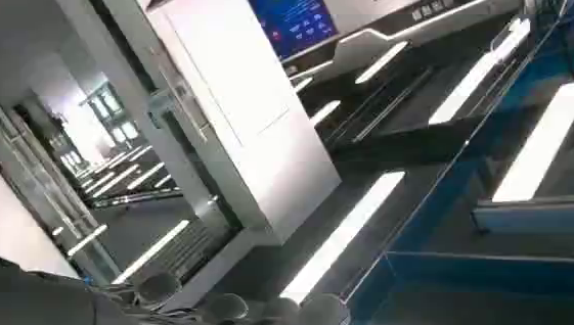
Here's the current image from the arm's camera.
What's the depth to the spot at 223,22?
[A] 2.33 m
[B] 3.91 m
[B]
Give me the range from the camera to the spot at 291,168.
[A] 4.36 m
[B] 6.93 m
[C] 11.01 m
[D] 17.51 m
[A]
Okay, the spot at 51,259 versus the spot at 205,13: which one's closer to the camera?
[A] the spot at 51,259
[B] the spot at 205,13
[A]
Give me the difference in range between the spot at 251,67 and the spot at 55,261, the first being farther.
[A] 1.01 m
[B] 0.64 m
[A]
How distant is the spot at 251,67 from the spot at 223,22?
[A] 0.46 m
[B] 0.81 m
[A]
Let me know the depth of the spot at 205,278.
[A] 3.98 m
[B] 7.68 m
[A]
